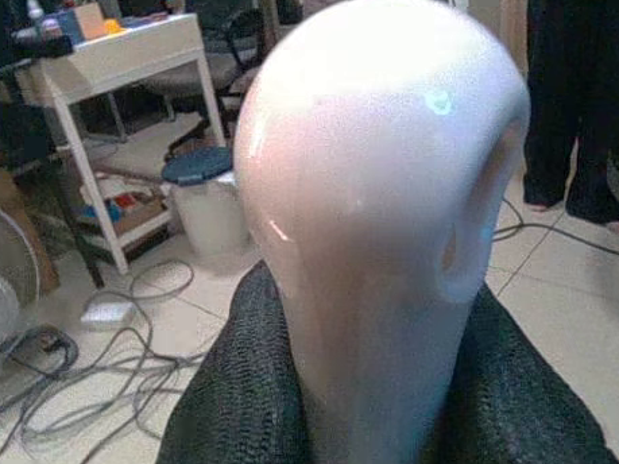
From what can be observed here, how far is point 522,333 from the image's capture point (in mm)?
69

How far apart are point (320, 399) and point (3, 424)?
1314 mm

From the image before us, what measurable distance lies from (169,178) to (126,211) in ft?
0.76

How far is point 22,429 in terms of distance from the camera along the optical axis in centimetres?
111.8

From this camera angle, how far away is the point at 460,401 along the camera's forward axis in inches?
2.59

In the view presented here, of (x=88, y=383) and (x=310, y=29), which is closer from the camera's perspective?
(x=310, y=29)

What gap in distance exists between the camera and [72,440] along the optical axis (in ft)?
3.53

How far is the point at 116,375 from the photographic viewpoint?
1219 millimetres

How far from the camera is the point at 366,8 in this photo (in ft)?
0.21

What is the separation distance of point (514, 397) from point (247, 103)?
0.05 metres

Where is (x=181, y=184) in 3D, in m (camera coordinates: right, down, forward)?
(-0.340, -0.126, 1.458)

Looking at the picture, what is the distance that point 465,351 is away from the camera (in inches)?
2.66

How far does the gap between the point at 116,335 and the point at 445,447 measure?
138.9cm

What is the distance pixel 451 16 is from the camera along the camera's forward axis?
6.3cm

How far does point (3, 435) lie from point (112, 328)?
343 mm

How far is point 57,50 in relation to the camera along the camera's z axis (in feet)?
4.13

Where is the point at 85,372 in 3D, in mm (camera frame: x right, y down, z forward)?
(-514, 325, 1241)

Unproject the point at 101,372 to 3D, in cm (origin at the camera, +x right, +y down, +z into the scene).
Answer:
(-47.3, 32.3, 123.4)

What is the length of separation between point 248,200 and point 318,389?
0.073ft

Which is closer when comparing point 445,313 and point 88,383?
point 445,313
